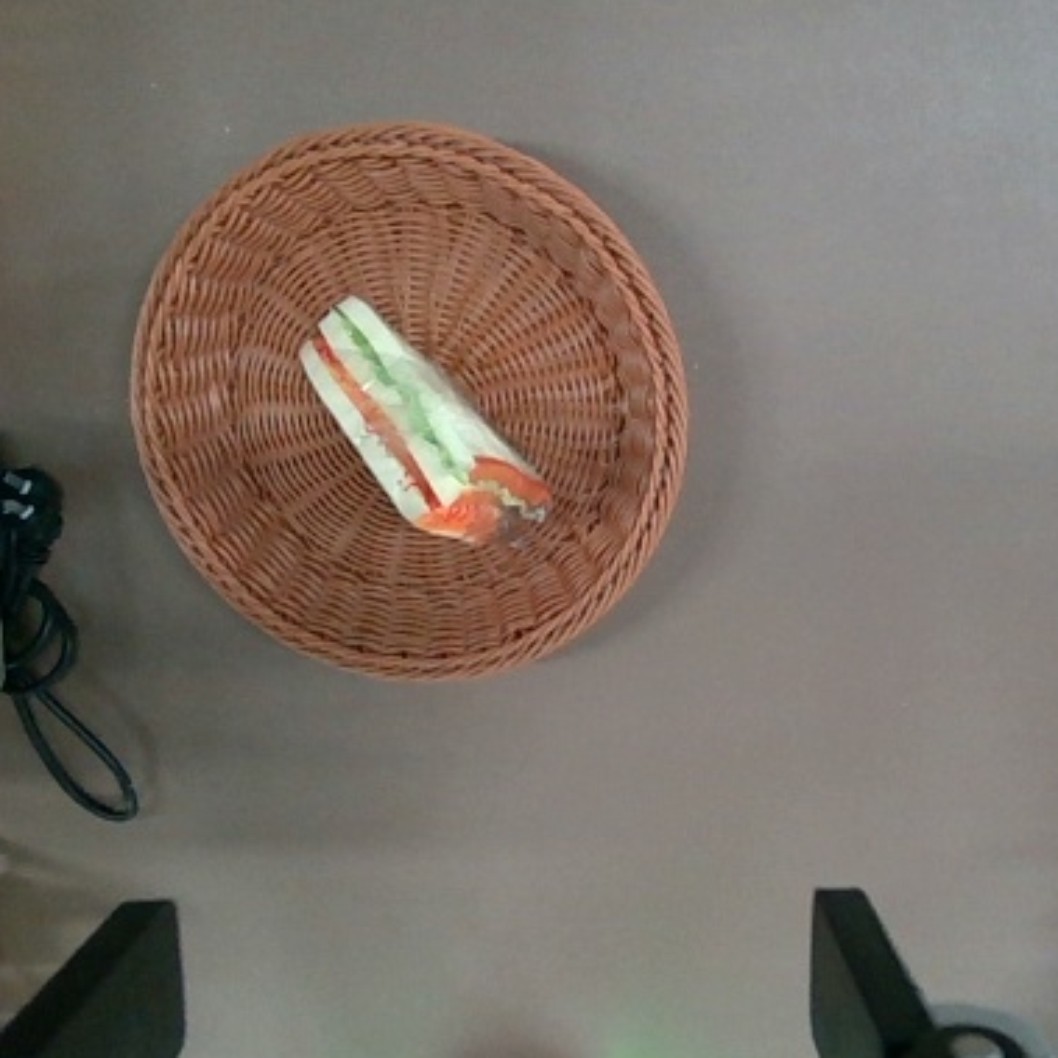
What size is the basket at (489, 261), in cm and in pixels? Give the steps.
Physical size ≈ 29.2 cm
Edges: (132, 400), (685, 400)
Size in the image = 685 - 132 = 553 px
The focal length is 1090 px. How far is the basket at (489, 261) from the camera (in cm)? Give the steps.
Distance = focal length · physical size / size in the image = 1090 · 29.2 / 553 = 57.6 cm
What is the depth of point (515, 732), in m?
0.669
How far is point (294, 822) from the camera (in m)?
0.689
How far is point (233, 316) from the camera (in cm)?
58.8
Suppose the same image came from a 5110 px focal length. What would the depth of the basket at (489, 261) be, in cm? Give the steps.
Distance = focal length · physical size / size in the image = 5110 · 29.2 / 553 = 269.8 cm
